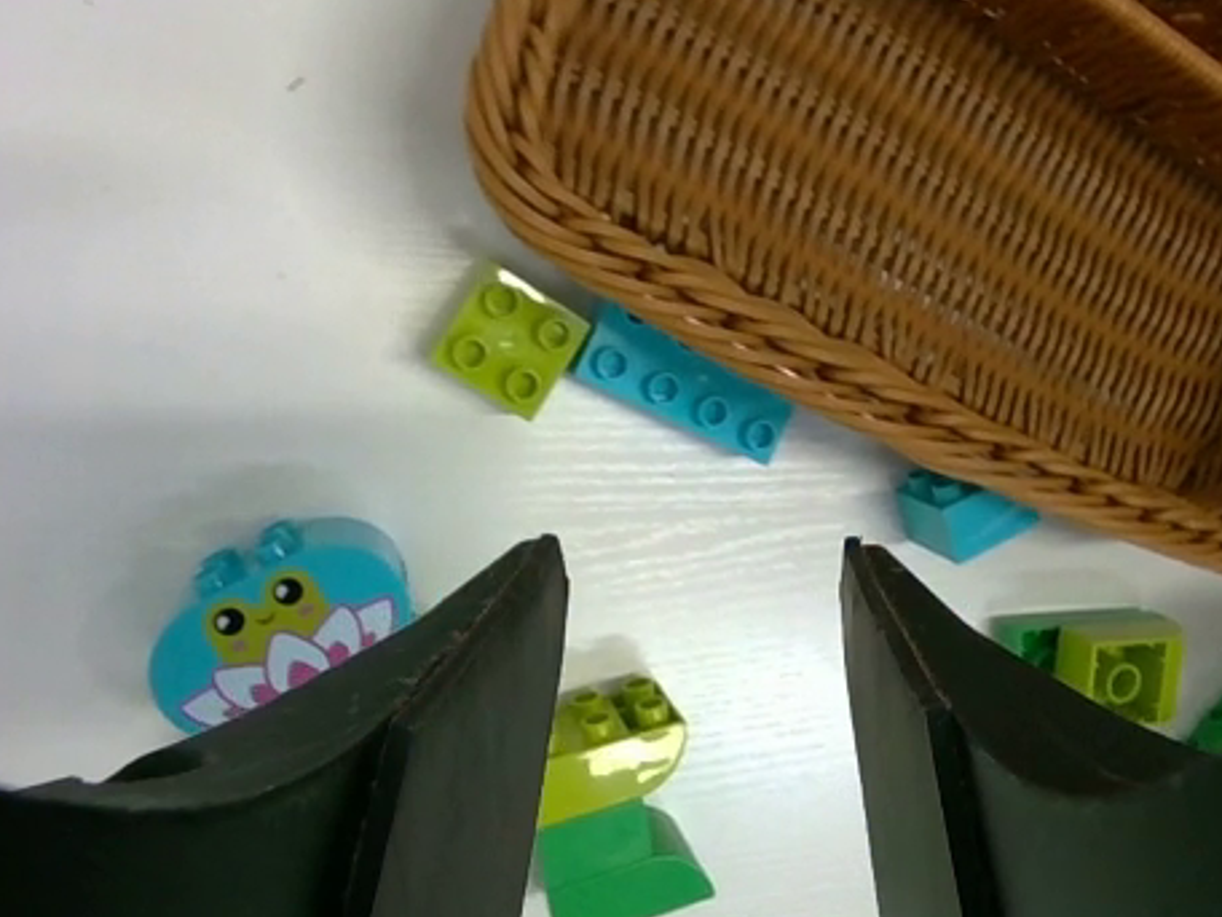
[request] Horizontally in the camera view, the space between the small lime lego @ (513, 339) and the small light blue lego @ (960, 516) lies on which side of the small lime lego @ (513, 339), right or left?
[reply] right
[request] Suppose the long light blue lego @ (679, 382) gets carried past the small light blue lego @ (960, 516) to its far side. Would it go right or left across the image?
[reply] right
